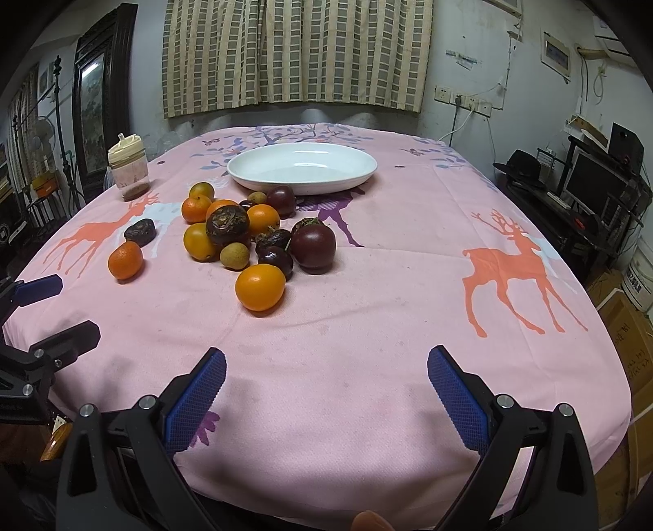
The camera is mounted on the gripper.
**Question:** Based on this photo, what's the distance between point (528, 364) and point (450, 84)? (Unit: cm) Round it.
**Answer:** It comes to 140 cm.

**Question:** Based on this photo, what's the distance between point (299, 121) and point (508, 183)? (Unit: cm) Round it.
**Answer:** It comes to 118 cm.

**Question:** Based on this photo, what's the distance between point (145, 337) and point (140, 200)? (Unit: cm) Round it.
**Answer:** It comes to 34 cm.

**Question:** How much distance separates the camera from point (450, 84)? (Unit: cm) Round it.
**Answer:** 90 cm.

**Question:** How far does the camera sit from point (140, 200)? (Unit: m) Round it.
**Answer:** Depth: 0.35 m.

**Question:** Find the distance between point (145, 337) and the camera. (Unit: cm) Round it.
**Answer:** It's roughly 16 cm from the lens.

